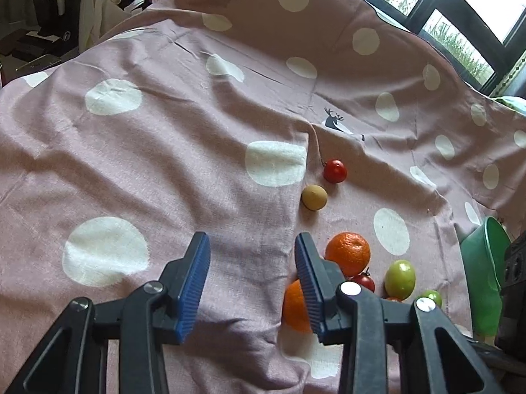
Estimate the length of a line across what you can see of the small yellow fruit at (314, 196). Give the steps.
True size ~ 2.7 cm
Opposite edges: (314, 184), (314, 210)
Size in the image = 210 - 184 = 26 px
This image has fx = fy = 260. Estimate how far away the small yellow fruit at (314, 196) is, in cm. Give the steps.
Depth = focal length * true size / size in the image = 260 * 2.7 / 26 = 27.0 cm
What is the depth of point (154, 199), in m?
0.204
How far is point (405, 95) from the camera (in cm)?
49.3
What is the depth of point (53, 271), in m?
0.125
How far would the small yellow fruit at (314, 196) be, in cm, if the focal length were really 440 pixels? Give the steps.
Depth = focal length * true size / size in the image = 440 * 2.7 / 26 = 45.7 cm
